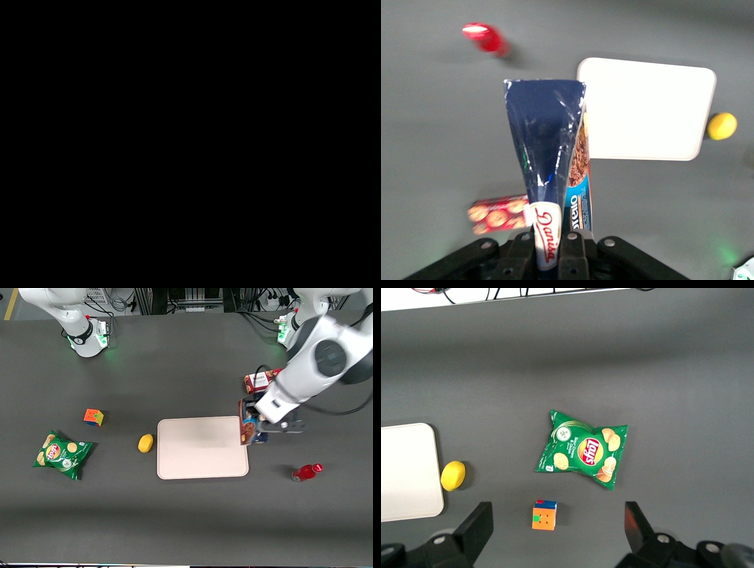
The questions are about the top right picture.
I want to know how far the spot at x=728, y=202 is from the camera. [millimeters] 559 mm
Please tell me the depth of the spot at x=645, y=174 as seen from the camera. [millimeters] 503 mm
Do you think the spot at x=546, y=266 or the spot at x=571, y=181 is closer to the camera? the spot at x=546, y=266
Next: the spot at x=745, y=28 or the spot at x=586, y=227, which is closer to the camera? the spot at x=586, y=227
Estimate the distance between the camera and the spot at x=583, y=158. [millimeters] 155 mm
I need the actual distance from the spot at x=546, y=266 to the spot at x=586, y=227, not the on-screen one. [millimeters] 61 mm
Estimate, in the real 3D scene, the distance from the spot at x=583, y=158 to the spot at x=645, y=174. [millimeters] 388 mm
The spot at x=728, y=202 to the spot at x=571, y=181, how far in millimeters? 583 mm
